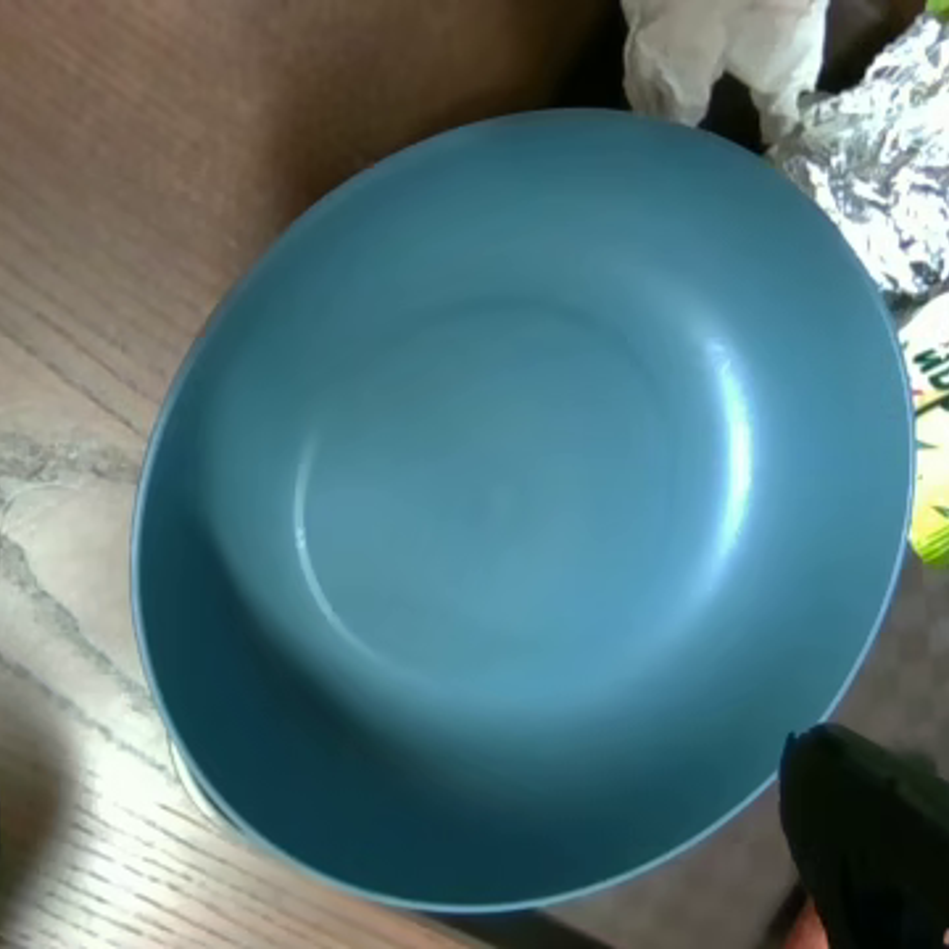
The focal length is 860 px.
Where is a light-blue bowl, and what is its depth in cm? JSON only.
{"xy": [528, 475], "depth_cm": 25.4}
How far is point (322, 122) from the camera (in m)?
0.23
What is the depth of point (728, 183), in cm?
19.6
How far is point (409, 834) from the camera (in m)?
0.24
